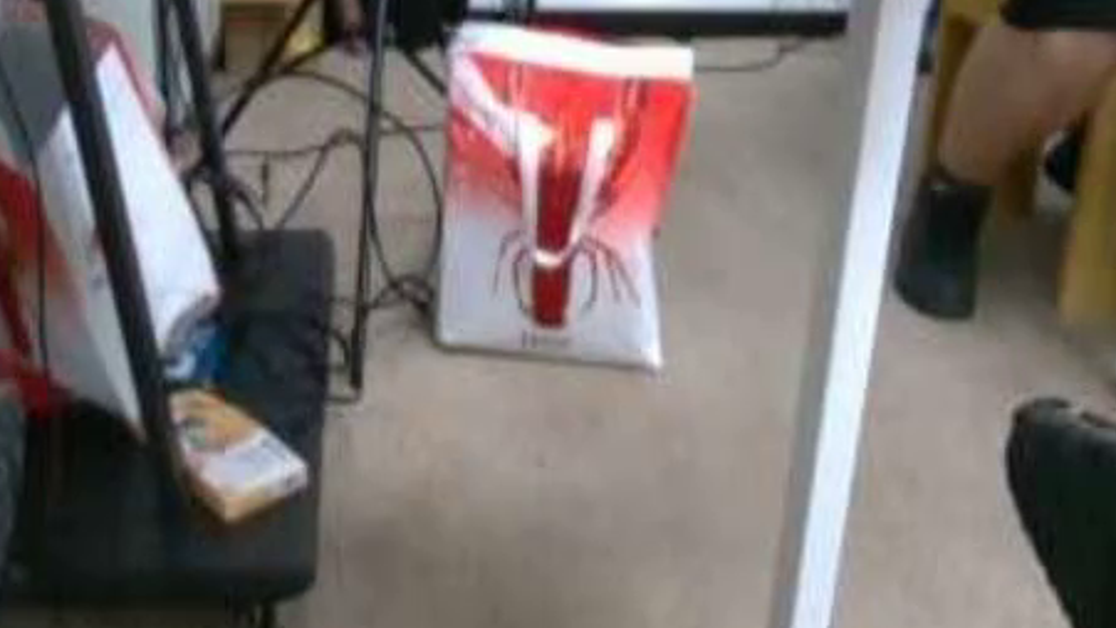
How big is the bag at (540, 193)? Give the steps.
Real size ≈ 26.2 cm
Edges: (447, 183), (661, 206)
Size in the image = sqrt((661 - 447)^2 + (206 - 183)^2) = 215 px
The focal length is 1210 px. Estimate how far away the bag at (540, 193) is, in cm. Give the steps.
Distance = focal length * real size / size in the image = 1210 * 26.2 / 215 = 147.5 cm
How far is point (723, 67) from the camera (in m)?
2.685
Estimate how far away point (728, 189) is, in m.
2.072
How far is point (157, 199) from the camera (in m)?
1.158
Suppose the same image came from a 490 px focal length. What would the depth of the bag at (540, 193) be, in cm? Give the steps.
Distance = focal length * real size / size in the image = 490 * 26.2 / 215 = 59.7 cm
